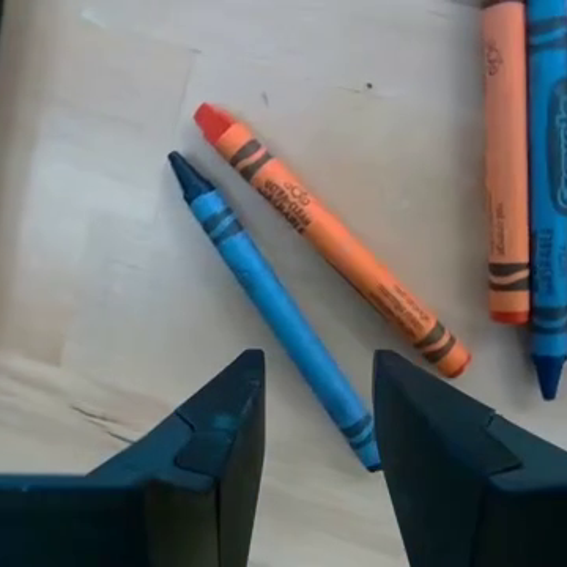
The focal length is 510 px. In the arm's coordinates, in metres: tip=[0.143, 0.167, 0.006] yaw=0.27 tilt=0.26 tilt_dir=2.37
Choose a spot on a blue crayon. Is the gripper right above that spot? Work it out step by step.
Blue crayon: at (274, 309)
Where the gripper would land: (326, 361)
Offset right in the picture ~ -0.012 m
Offset up in the picture ~ 0.013 m
Picture right, in the arm's axes = (cos(yaw), sin(yaw)) = (cos(0.27), sin(0.27)) = (0.964, 0.267)
Picture up, in the arm's axes = (-sin(yaw), cos(yaw)) = (-0.267, 0.964)
Move = offset right * picture right + offset up * picture up = -0.012 * (0.964, 0.267) + 0.013 * (-0.267, 0.964) = (-0.015, 0.009) m
Target = tip + move = (0.143, 0.167) + (-0.015, 0.009) = (0.128, 0.176) m
Length of the move = sqrt((-0.015)**2 + 0.009**2) = 0.017 m
Lined up (within 0.02 m)? 0.017 < 0.02, so yes
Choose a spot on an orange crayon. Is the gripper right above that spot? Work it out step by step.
Orange crayon: at (331, 241)
Where the gripper would land: (326, 361)
Offset right in the picture ~ 0.002 m
Offset up in the picture ~ 0.029 m
Picture right, in the arm's axes = (cos(yaw), sin(yaw)) = (cos(0.27), sin(0.27)) = (0.964, 0.267)
Picture up, in the arm's axes = (-sin(yaw), cos(yaw)) = (-0.267, 0.964)
Move = offset right * picture right + offset up * picture up = 0.002 * (0.964, 0.267) + 0.029 * (-0.267, 0.964) = (-0.006, 0.028) m
Target = tip + move = (0.143, 0.167) + (-0.006, 0.028) = (0.137, 0.195) m
Length of the move = sqrt((-0.006)**2 + 0.028**2) = 0.029 m
Lined up (within 0.02 m)? 0.029 >= 0.02, so no
